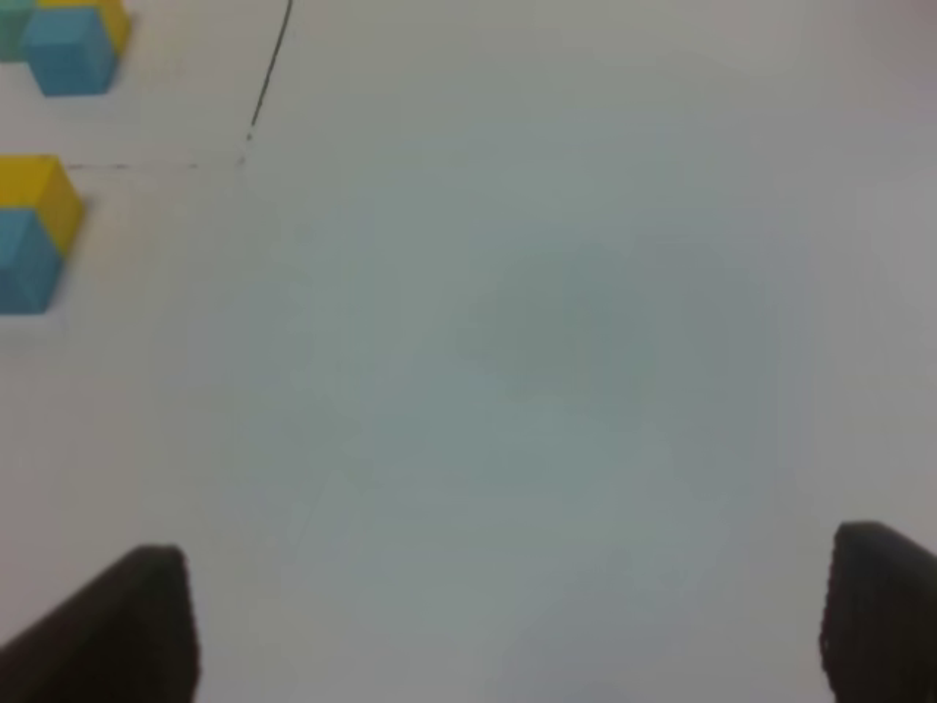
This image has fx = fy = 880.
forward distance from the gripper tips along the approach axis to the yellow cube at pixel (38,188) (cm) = 29.4
